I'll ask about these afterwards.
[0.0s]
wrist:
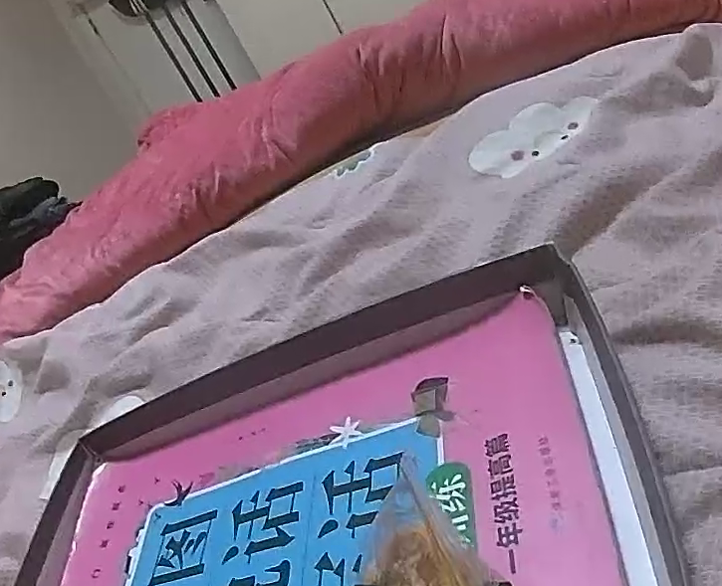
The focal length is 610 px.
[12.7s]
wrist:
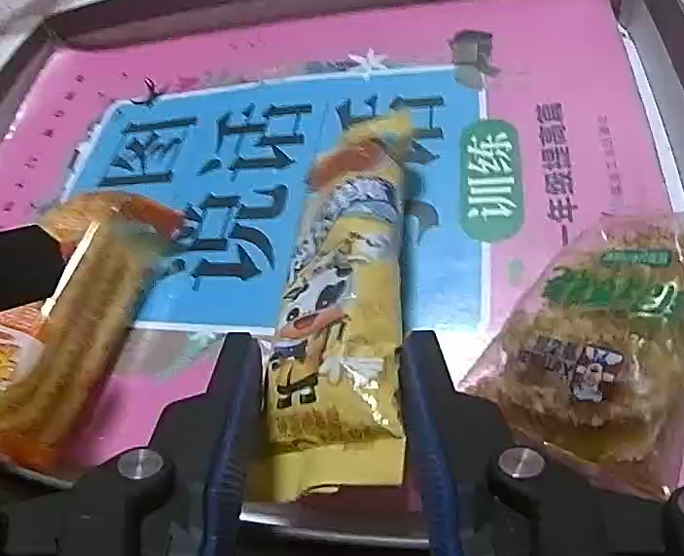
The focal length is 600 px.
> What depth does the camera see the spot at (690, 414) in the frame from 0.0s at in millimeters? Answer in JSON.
{"answer_mm": 186}
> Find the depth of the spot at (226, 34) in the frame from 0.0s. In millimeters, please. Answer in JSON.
{"answer_mm": 3046}
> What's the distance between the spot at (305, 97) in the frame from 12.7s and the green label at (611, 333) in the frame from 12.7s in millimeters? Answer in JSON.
{"answer_mm": 157}
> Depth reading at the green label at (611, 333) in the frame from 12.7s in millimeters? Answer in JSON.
{"answer_mm": 111}
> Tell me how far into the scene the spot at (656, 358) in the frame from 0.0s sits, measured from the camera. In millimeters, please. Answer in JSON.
{"answer_mm": 213}
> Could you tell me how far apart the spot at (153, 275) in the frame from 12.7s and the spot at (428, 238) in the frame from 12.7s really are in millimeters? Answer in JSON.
{"answer_mm": 89}
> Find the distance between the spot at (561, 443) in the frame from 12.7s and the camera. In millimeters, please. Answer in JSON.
{"answer_mm": 115}
